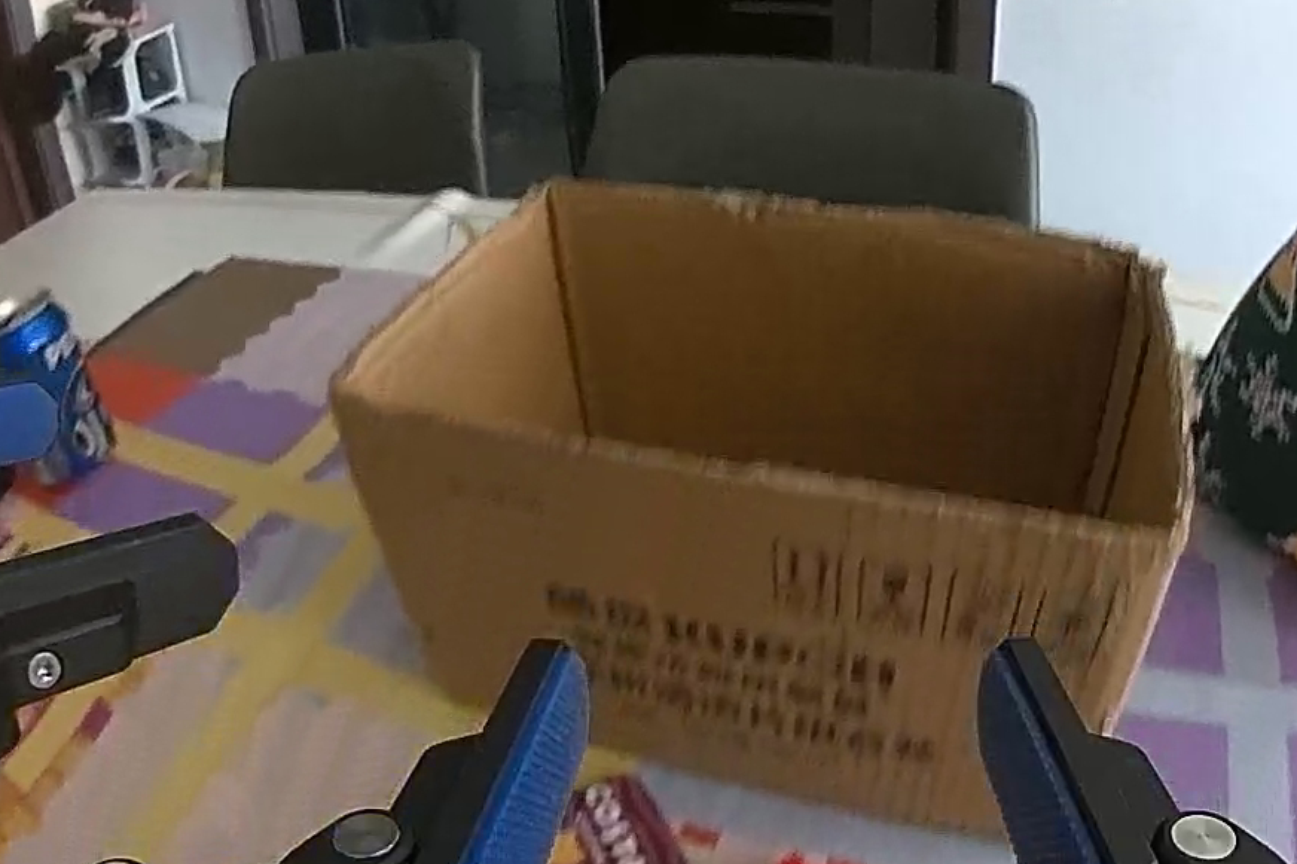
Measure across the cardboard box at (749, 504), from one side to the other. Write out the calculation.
True span ≈ 20.0 cm
Edges: (692, 767), (815, 205)
Span in pixels = √((815 − 692)² + (767 − 205)²) = 575 px
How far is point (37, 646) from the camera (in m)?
0.084
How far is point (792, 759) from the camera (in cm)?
27.3
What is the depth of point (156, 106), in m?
1.679
